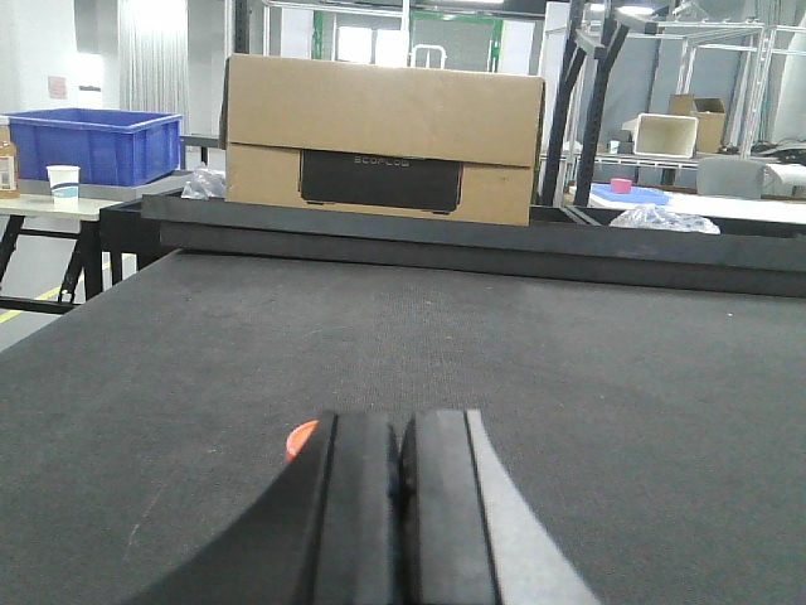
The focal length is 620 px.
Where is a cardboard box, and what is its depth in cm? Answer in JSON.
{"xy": [432, 144], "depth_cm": 90.6}
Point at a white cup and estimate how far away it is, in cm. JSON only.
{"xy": [63, 177], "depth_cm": 133.4}
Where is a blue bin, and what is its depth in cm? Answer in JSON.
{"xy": [121, 148], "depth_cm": 140.3}
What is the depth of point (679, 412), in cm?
53.9
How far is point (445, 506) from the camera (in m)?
0.084
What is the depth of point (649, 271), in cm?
92.5
